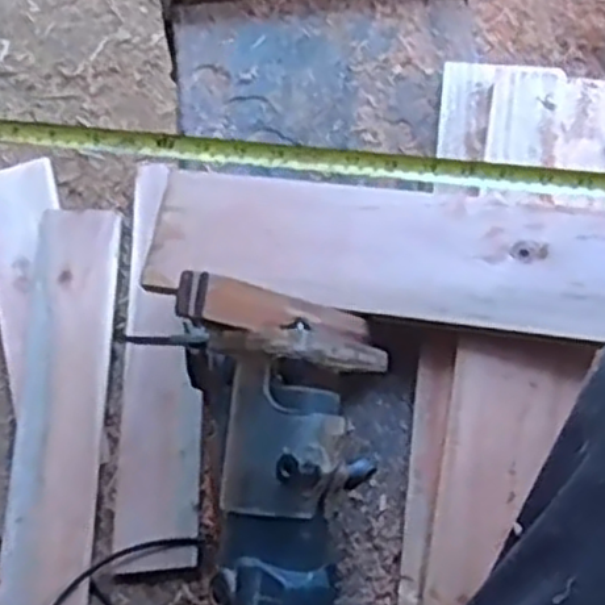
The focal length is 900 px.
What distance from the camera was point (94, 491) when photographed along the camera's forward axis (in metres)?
1.114

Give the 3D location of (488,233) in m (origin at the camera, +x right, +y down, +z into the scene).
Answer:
(0.136, -0.050, 0.646)

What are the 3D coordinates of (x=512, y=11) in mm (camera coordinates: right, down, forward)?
(286, -397, 1205)

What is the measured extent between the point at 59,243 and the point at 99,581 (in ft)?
1.462

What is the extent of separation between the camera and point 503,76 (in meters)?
0.723

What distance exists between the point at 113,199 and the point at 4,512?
45.0cm

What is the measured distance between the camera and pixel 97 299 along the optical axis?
1203 millimetres

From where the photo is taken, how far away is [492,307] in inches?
24.51

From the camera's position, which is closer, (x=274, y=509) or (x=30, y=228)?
(x=274, y=509)

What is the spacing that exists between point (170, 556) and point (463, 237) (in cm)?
63.2

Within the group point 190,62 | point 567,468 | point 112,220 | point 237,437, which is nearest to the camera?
point 567,468

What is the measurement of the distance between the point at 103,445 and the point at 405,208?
623 millimetres

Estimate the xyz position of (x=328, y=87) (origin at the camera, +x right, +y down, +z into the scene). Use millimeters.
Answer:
(22, -185, 769)

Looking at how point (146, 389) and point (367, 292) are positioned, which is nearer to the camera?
point (367, 292)

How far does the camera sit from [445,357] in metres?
0.641

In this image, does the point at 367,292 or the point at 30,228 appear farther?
the point at 30,228

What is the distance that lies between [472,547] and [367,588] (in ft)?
0.255

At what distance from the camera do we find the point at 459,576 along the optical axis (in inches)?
22.41

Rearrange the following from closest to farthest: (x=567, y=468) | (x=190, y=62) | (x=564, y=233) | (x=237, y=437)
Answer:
1. (x=567, y=468)
2. (x=237, y=437)
3. (x=564, y=233)
4. (x=190, y=62)

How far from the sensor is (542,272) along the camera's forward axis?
0.628 metres

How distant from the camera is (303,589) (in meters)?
0.531

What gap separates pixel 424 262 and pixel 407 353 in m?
0.068

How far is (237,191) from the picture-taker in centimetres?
70.7
